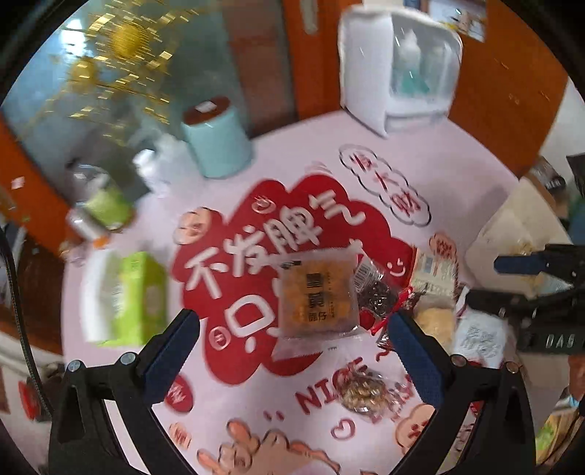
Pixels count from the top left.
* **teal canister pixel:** (216,143)
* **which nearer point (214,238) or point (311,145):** Point (214,238).
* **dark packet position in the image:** (377,289)
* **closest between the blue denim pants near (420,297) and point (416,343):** No blue denim pants visible.
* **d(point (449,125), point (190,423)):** 852 millimeters.
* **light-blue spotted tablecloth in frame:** No.
